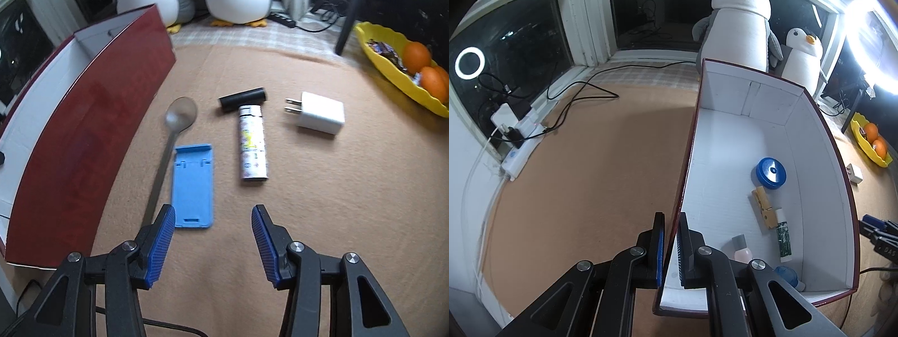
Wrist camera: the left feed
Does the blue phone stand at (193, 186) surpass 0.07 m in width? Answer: no
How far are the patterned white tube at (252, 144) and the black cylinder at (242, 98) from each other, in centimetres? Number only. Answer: 5.7
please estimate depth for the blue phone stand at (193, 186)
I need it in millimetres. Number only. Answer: 175
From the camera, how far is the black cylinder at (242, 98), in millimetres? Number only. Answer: 200
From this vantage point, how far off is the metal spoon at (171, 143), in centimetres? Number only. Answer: 20.1
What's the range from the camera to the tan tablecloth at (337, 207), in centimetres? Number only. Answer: 14.7
